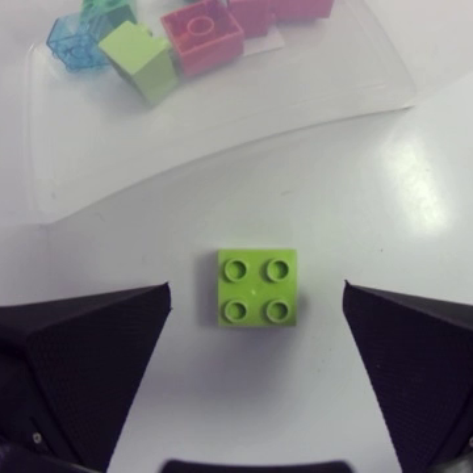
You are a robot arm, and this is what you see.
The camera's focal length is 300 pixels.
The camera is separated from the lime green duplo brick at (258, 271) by 11.3 cm.
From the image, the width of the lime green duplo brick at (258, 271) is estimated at 3.0 cm.
